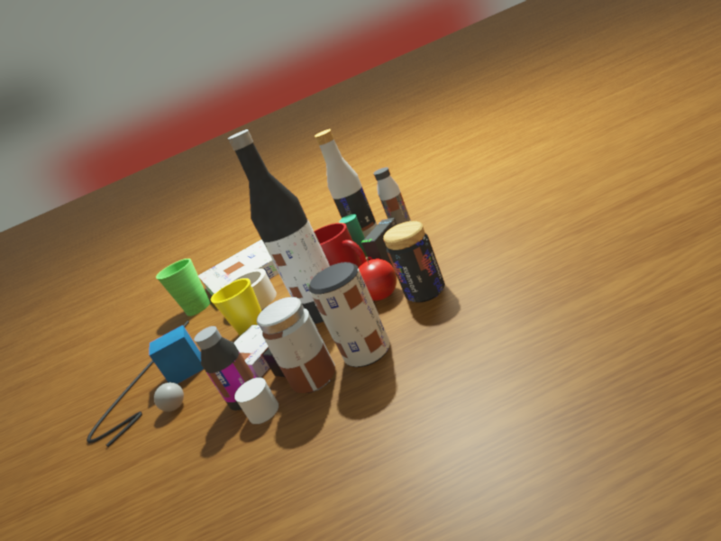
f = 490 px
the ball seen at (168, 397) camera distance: 67.9 centimetres
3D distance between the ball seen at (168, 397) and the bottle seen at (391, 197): 50.9 centimetres
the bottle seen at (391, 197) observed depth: 91.1 centimetres
